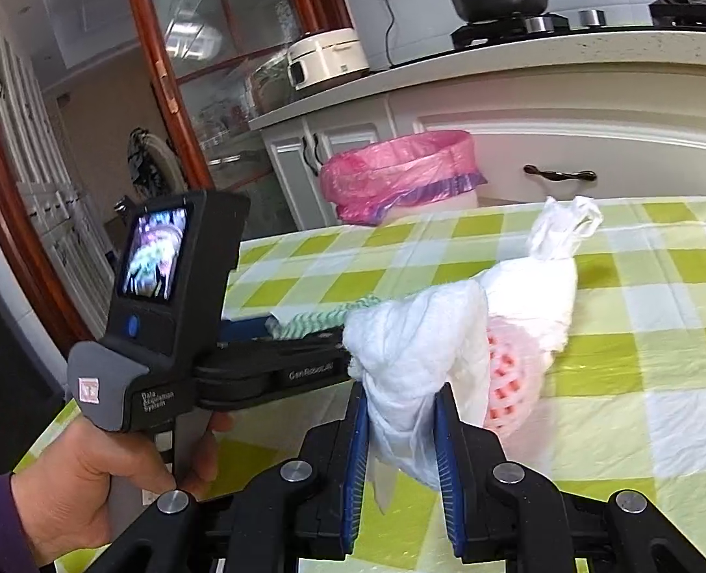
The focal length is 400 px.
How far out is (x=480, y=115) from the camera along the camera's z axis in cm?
60.9

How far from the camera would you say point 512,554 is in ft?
0.194

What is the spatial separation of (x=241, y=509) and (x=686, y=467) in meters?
0.202

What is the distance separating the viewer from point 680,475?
0.131 meters

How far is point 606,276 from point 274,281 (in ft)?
1.218

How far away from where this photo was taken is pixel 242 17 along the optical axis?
136.9 centimetres

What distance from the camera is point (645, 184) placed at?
0.424m

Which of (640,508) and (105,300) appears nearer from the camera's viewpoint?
(640,508)

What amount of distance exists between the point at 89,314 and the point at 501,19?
2.092 m

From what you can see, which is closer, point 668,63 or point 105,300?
point 668,63

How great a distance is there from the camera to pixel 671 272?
0.255 meters

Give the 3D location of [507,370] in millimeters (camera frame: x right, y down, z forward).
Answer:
(66, 36, 162)

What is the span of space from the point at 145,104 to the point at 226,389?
5.769 m

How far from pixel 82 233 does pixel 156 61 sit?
6.373ft

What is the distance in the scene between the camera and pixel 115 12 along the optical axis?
3.123m

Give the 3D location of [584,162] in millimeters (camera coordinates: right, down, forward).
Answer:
(330, -185, 493)

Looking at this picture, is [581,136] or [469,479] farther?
[581,136]

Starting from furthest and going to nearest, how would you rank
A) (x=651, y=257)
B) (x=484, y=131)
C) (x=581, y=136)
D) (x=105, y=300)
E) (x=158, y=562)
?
(x=105, y=300) > (x=484, y=131) > (x=581, y=136) > (x=651, y=257) > (x=158, y=562)

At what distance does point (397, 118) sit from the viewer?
0.778 m

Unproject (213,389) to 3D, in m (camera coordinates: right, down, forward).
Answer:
(-0.062, 0.045, 0.166)

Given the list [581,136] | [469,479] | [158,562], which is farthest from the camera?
[581,136]

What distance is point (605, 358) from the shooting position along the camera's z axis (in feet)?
0.709

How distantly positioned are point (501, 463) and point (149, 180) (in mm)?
2935
